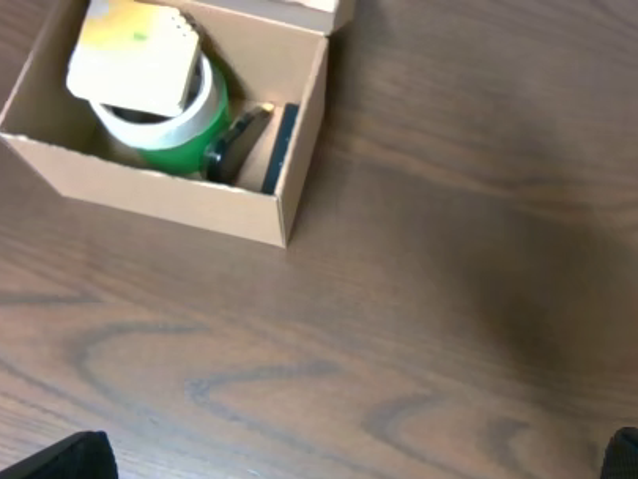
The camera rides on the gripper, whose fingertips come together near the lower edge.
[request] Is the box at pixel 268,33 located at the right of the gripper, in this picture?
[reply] No.
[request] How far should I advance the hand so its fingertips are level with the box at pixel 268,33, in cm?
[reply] About 34.7 cm.
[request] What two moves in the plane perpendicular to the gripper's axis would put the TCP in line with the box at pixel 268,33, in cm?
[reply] Left 6.7 cm and up 8.1 cm.
